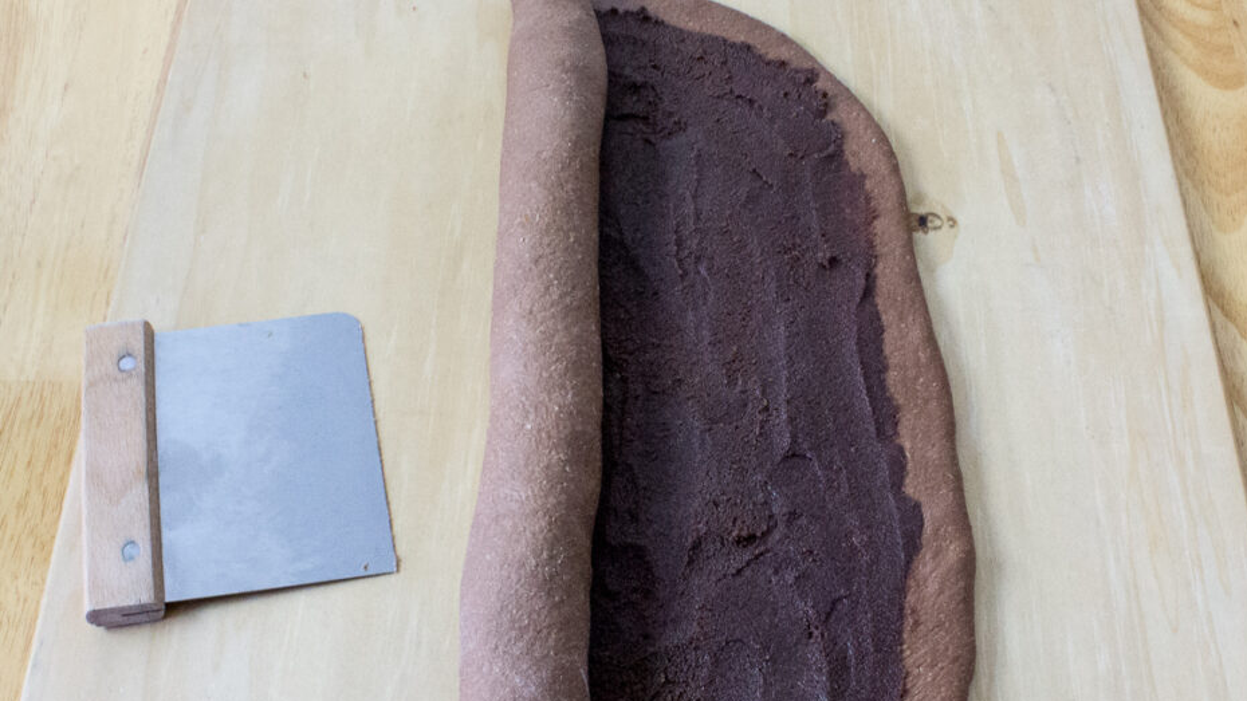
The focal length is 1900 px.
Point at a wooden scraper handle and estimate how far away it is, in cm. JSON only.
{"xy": [120, 476], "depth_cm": 76.3}
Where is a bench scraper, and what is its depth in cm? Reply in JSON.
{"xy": [227, 463], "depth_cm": 77.2}
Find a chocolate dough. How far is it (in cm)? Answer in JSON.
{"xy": [735, 535], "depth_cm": 75.0}
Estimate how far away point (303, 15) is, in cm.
89.6
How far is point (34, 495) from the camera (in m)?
0.831
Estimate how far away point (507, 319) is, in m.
0.779
